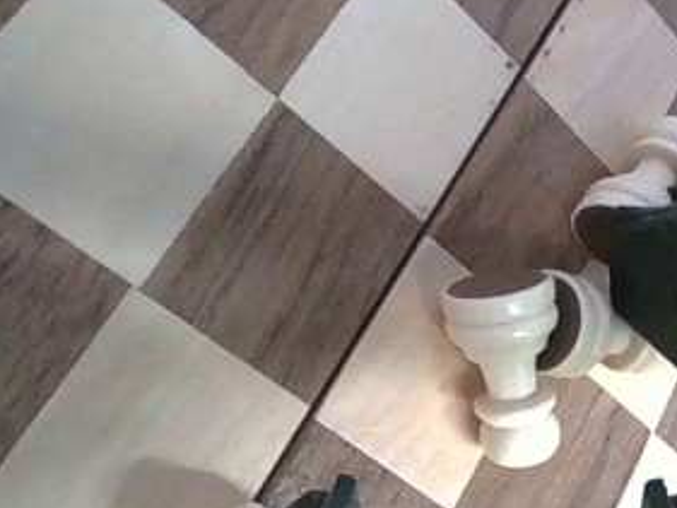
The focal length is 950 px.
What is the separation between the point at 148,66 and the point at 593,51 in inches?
2.92

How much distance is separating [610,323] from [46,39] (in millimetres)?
88

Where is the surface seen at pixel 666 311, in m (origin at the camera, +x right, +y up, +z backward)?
(0.047, -0.008, -0.132)

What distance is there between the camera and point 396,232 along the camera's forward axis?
135 mm

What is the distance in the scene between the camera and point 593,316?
136 millimetres

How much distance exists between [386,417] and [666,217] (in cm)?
4.8

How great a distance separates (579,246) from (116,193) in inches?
2.88

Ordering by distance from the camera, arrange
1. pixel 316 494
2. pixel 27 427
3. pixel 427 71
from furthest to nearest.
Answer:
pixel 427 71 → pixel 27 427 → pixel 316 494

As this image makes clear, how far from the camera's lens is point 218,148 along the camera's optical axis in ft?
0.406

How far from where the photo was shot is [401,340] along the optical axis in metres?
0.135

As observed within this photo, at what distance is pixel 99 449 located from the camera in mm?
117

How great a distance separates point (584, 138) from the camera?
15.2 centimetres

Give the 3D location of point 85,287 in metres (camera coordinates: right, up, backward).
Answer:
(-0.029, -0.004, -0.116)

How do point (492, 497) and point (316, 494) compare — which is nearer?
point (316, 494)

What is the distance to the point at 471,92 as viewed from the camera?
0.464 ft

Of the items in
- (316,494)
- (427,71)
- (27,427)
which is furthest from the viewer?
(427,71)

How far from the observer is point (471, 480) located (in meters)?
0.140

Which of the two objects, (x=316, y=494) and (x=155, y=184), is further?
(x=155, y=184)

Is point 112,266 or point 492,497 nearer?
point 112,266

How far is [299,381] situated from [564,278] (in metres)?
0.040

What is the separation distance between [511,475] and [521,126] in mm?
54

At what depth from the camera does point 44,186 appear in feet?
0.376

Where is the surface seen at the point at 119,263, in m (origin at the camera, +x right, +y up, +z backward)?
(-0.025, -0.001, -0.118)
